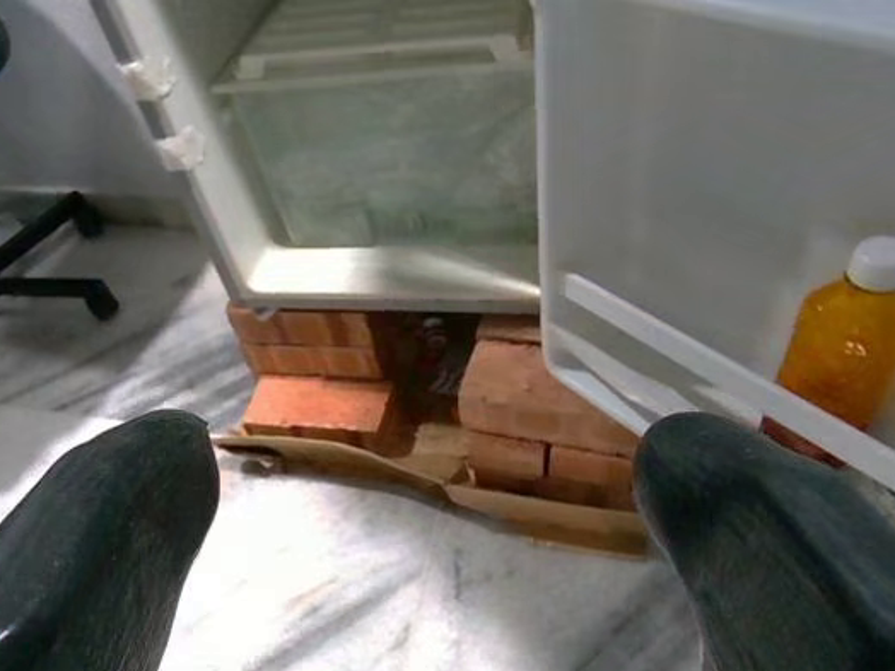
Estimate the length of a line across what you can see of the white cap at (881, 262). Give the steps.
Actual span ≈ 3.1 cm
Opposite edges: (881, 236), (881, 291)
Apparent span = 291 - 236 = 55 px
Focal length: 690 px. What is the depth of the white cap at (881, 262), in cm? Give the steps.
Distance = focal length × actual span / apparent span = 690 × 3.1 / 55 = 38.9 cm
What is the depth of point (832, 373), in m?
0.442
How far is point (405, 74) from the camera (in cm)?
69.2
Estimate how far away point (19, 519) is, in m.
0.067
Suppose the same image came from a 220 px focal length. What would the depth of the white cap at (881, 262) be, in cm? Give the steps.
Distance = focal length × actual span / apparent span = 220 × 3.1 / 55 = 12.4 cm
